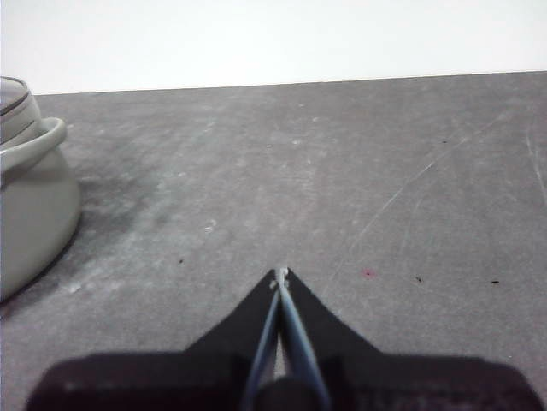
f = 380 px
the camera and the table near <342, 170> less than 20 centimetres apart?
Nope.
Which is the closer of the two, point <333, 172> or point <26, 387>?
Point <26, 387>.
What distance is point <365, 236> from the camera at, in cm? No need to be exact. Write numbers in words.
Thirty-four centimetres.
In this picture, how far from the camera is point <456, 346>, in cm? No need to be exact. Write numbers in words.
Twenty-four centimetres.
